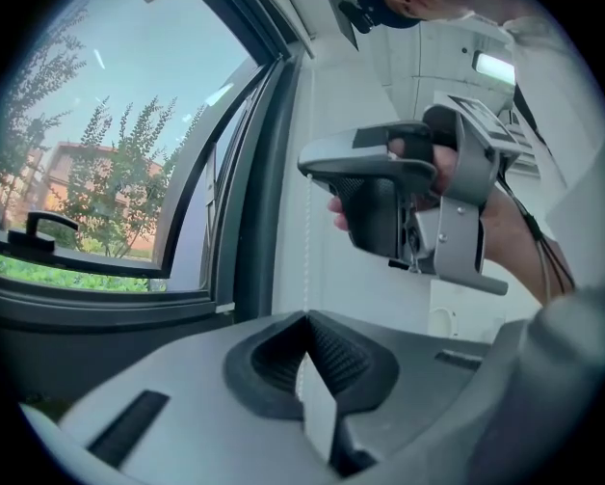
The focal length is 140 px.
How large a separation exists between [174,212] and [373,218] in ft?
1.289

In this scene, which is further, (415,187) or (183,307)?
(183,307)

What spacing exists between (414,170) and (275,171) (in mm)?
217

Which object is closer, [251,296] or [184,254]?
[251,296]

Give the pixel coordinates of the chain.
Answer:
[307,235]

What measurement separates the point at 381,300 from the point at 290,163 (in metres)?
0.284

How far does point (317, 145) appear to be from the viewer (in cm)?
11.9

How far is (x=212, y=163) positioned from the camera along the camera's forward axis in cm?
28.1

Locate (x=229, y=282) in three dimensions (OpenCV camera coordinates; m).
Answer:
(-0.105, 0.057, 0.194)

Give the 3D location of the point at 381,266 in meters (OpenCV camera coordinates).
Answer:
(0.105, 0.033, 0.180)

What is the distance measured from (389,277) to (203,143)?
1.582ft

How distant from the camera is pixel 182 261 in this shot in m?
0.285

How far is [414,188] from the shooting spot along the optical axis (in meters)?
0.103

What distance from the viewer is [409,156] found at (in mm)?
92

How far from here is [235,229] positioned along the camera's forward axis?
8.16 inches

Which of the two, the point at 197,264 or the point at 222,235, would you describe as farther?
the point at 197,264

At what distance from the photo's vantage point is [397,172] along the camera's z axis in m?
0.097

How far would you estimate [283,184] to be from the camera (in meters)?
0.262
